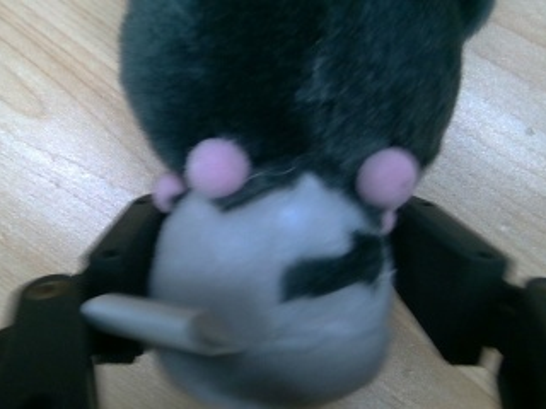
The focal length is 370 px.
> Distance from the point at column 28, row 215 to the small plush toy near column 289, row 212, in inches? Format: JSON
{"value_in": 3.5}
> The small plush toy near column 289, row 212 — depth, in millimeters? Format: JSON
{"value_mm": 65}
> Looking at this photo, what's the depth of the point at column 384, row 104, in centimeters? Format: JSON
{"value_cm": 6.5}
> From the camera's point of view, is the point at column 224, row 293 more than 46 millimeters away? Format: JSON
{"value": true}
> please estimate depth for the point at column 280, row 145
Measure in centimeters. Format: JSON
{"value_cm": 6.7}
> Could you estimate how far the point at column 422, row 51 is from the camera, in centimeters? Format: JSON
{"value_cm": 6.4}
